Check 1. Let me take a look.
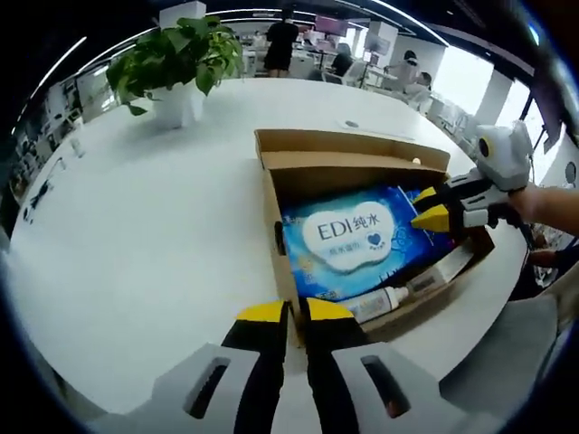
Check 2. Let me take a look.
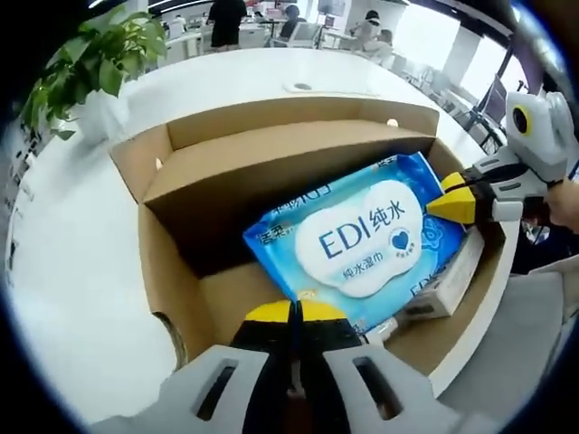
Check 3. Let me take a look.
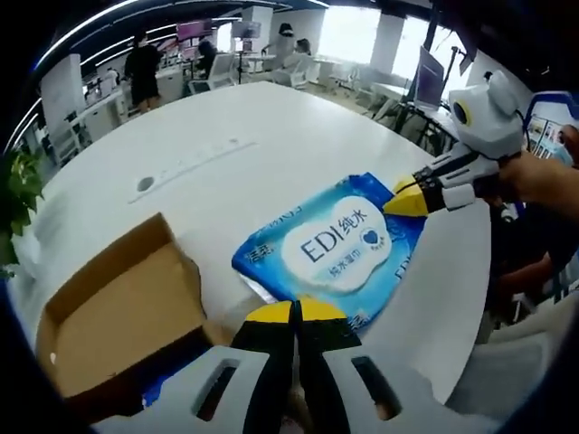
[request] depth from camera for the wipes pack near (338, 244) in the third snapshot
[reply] approximately 15.7 centimeters
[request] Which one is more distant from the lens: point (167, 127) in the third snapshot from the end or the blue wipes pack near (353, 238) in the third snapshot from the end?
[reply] point (167, 127) in the third snapshot from the end
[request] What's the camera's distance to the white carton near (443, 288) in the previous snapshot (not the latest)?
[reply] approximately 10.6 centimeters
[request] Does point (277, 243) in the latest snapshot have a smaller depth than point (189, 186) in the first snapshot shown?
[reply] yes
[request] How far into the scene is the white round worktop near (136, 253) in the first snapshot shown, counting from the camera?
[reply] approximately 18.9 centimeters
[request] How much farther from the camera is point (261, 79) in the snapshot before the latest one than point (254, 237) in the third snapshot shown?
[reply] 23.1 centimeters
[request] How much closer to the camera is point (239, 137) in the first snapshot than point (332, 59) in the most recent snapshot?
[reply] 305.0 centimeters
